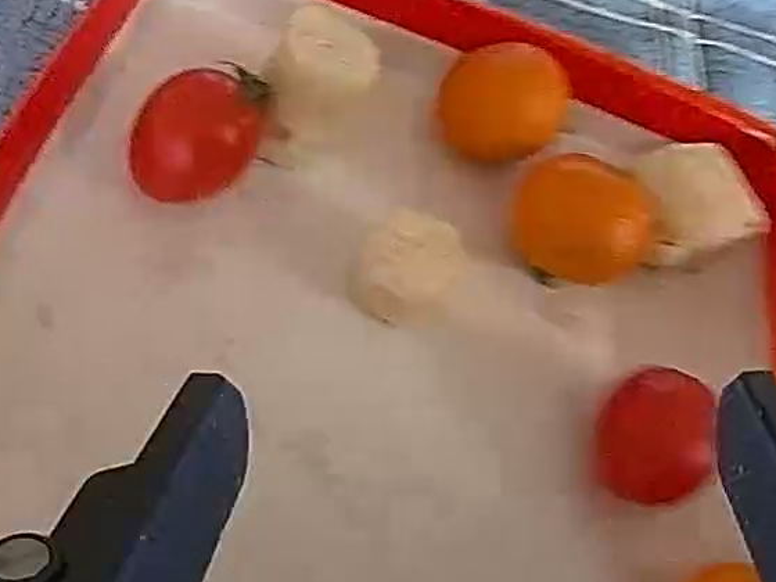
how wide is the orange seen at [503, 101], more than 0.08 metres?
=> no
Of the orange seen at [503, 101] and the red tomato seen at [657, 420], which is a longer way from the camera? Use a full sentence.
=> From the camera's viewpoint, the farther of the orange seen at [503, 101] and the red tomato seen at [657, 420] is the orange.
